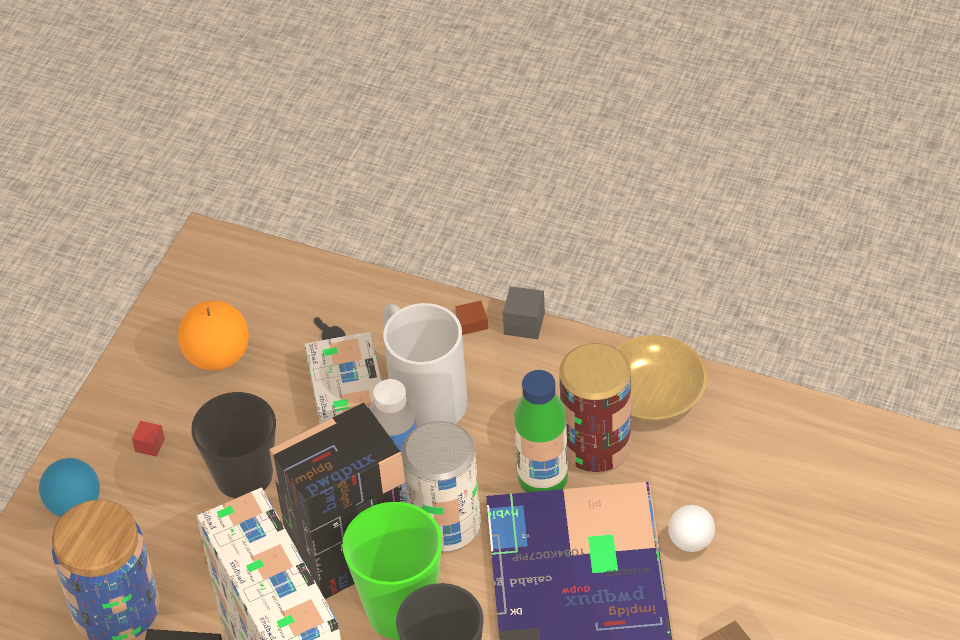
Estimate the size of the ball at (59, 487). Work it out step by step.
Actual size ≈ 5.4 cm
Opposite edges: (40, 496), (94, 472)
Size in the image = √((94 - 40)² + (496 - 472)²) = 59 px
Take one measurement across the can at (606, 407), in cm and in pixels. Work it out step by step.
Actual size ≈ 6.1 cm
Opposite edges: (565, 407), (630, 407)
Size in the image = 630 - 565 = 65 px
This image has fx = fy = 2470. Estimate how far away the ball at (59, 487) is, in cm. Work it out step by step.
Depth = focal length · actual size / size in the image = 2470 · 5.4 / 59 = 226.1 cm
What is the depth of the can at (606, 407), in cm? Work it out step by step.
Depth = focal length · actual size / size in the image = 2470 · 6.1 / 65 = 231.8 cm
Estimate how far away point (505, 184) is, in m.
3.54
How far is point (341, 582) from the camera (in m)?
2.27
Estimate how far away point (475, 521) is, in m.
2.29
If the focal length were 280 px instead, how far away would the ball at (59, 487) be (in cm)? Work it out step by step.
Depth = focal length · actual size / size in the image = 280 · 5.4 / 59 = 25.6 cm
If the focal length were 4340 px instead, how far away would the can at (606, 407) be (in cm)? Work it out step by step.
Depth = focal length · actual size / size in the image = 4340 · 6.1 / 65 = 407.3 cm
